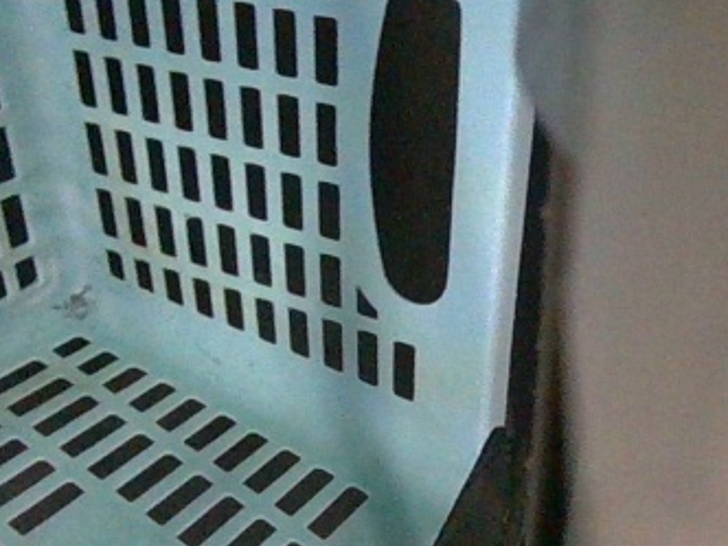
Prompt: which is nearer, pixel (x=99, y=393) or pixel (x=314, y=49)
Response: pixel (x=314, y=49)

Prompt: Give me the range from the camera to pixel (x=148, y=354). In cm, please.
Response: 37.7 cm

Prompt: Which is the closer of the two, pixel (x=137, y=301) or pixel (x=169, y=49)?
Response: pixel (x=169, y=49)

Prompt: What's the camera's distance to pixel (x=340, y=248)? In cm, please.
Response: 30.0 cm

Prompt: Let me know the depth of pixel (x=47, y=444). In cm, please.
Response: 33.3 cm

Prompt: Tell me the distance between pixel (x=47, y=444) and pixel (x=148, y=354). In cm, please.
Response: 5.8 cm

